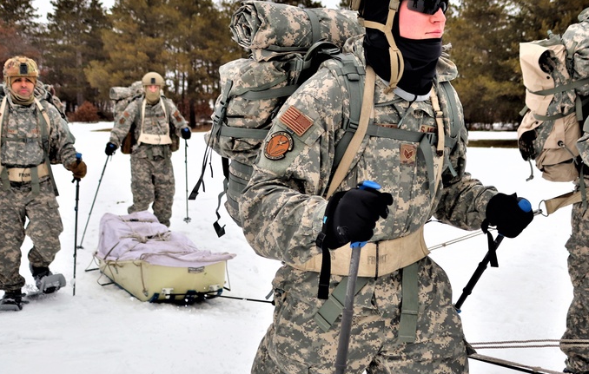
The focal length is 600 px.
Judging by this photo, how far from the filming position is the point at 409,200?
102 inches

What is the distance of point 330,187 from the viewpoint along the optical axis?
2.56 metres

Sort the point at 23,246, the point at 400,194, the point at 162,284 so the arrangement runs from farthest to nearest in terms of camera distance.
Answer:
1. the point at 23,246
2. the point at 162,284
3. the point at 400,194

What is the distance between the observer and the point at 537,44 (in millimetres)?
4384

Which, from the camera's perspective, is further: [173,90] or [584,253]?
[173,90]

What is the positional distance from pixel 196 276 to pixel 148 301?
2.01ft

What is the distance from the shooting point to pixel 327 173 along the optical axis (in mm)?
2487

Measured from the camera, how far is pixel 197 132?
3462 centimetres

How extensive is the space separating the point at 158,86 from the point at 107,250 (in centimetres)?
368

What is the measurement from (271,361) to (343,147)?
1.02 meters

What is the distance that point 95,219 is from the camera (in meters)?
12.4

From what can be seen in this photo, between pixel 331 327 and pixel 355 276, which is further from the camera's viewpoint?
pixel 331 327

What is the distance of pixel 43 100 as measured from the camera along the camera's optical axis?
7599 mm

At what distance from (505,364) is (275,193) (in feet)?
4.45

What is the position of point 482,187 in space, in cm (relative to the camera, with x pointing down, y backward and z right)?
(0, -282, 90)

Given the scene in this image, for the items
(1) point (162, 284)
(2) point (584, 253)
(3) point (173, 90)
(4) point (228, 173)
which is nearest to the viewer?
(4) point (228, 173)

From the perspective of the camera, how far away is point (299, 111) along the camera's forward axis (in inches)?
94.4

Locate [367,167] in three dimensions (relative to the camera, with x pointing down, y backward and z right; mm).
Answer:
(-81, -2537, 309)

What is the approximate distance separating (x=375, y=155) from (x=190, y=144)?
23035 mm

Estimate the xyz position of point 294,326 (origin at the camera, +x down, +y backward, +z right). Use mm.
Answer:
(607, -2624, 0)

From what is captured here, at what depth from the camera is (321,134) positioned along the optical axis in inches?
94.6

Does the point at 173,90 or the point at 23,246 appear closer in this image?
the point at 23,246

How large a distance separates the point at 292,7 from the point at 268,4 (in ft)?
0.47
